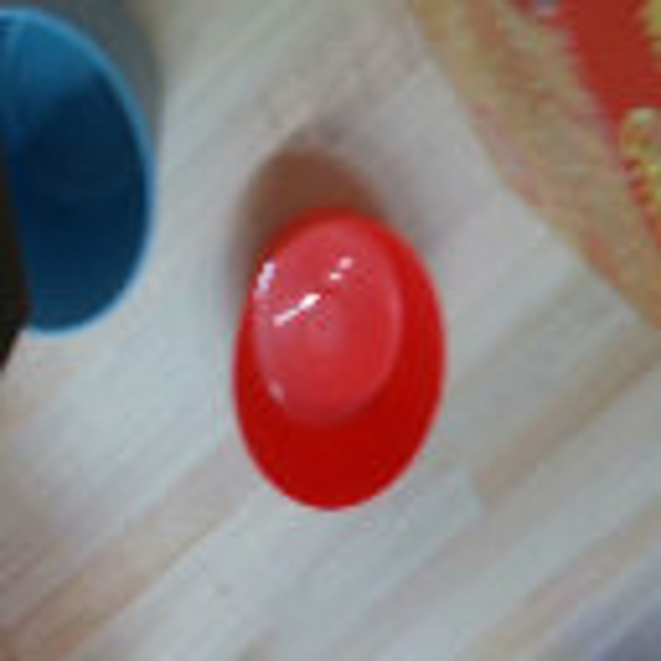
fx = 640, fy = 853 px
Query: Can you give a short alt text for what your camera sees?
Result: A shiny red cup or bowl sits on a pale surface, with a blue container and a colourful package near the edges.
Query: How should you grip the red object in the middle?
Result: Gently, without squeezing hard
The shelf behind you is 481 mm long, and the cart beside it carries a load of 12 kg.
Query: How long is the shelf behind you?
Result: The shelf behind me is 481 mm long.
Query: What's the distance to the red bowl at column 338, row 353 from the camera position (m)? Use a full sentence.
Result: Seen from the camera, the red bowl at column 338, row 353 lies at a depth of 0.370 m.
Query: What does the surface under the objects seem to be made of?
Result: It looks like light wood, or something with a wood-grain pattern.
